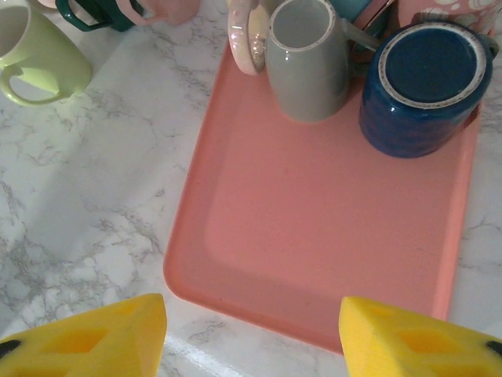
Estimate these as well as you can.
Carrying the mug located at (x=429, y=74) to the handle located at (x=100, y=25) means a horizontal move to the left in the frame.
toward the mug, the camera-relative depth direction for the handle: closer
